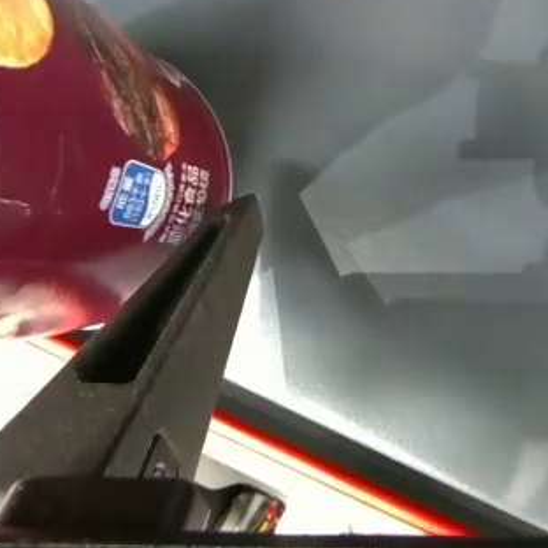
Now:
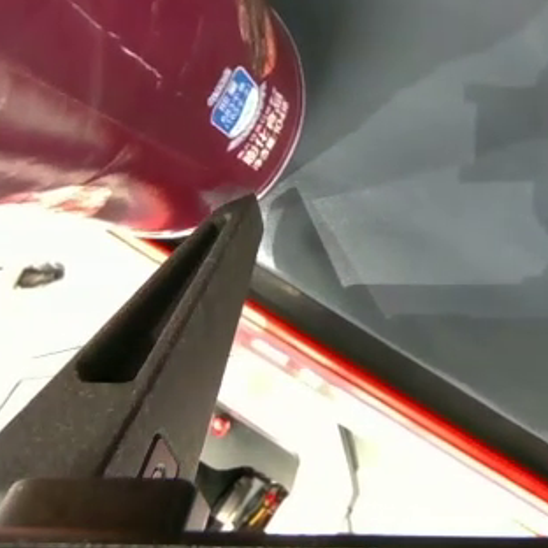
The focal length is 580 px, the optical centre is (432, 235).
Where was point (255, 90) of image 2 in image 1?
[159, 175]
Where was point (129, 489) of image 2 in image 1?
on the gripper
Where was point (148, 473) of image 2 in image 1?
on the gripper
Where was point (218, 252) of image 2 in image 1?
on the gripper
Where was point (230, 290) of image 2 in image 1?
on the gripper
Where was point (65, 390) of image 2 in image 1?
on the gripper
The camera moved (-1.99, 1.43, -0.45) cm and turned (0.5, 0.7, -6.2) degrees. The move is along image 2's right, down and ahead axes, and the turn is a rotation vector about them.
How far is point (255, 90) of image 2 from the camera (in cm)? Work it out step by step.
In image 1: (159, 175)
Lens distortion: small
Corrected for the turn = (159, 175) rotated by (-0.5, -0.7, 6.2) degrees = (158, 150)
Shift in x = 158 − 255 = -97 px
Pixels from centre = 158 − 432 = -274 px
Depth = (focal length × move right − pixels from centre × move ahead) / shift = (580 × (-1.99) − (-274) × (-0.45)) / (-97) = (-1154.2 − 123.3) / (-97) = -1277.5 / (-97) = 13.2 cm
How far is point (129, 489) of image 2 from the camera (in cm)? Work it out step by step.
In image 1: it moves with the camera, so can't triangulate
Depth ≈ 6.2 cm
